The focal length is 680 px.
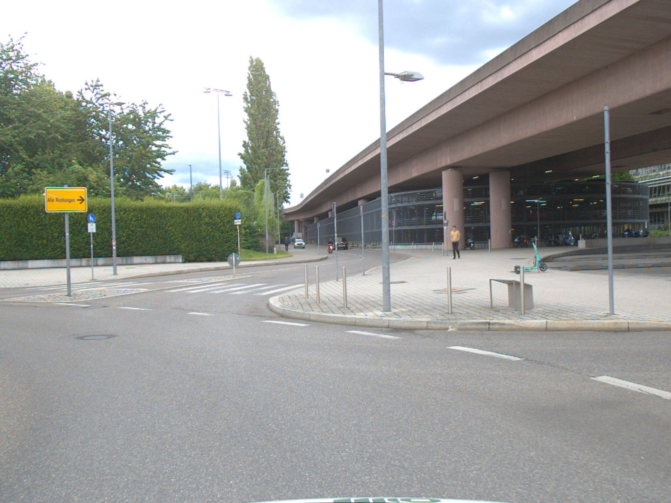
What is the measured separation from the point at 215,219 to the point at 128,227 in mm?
5825

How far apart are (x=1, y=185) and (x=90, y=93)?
346 inches

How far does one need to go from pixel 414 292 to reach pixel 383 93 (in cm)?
626

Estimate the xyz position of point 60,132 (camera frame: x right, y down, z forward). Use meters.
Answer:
(-18.68, -7.71, 46.39)

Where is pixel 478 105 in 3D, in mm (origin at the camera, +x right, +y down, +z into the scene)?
(10240, -9973, 48192)

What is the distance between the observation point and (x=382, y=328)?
13.2 m

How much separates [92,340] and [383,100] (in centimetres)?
747

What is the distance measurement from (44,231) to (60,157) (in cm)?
701

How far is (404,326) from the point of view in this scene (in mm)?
13188

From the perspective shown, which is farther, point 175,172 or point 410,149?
point 410,149

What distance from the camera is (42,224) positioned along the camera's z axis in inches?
1592

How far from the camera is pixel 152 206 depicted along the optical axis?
43.8m

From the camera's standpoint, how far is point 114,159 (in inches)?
1822

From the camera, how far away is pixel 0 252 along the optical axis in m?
39.5

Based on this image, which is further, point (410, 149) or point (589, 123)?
point (410, 149)

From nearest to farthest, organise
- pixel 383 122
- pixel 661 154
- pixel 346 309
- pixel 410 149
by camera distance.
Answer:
pixel 383 122, pixel 346 309, pixel 661 154, pixel 410 149

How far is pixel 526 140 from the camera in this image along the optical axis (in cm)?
4771

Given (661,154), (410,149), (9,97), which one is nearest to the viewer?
(9,97)

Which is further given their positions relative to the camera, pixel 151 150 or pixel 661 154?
pixel 661 154

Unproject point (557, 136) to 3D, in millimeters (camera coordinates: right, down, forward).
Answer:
(15286, -7504, 46122)

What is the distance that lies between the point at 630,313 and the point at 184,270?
1113 inches

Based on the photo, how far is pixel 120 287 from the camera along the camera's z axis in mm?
27421

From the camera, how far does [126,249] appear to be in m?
43.1
